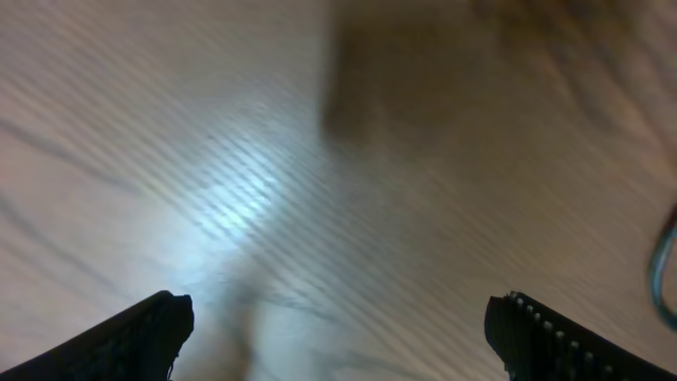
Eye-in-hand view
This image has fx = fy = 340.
Operator: Camera distance of pixel (647, 35)? [cm]
Robot: roughly 16.3 cm
Operator: Estimate the distance from the camera to pixel (651, 178). [cm]
Robot: roughly 18.6 cm
Operator: Give me the range from the camera to pixel (287, 267). [cm]
Robot: roughly 20.8 cm
Operator: how far away is pixel (263, 282) from pixel (136, 280)
[cm]
Robot: roughly 8.0 cm
Operator: Which lies at a shorter distance from the camera: pixel (293, 50) or pixel (136, 280)?
Robot: pixel (293, 50)
Operator: Under 30 cm from the camera, pixel (263, 282)? Yes or no?
Robot: yes
Operator: From where this photo was taken, how far away is pixel (446, 320)? [cm]
Robot: roughly 21.8 cm
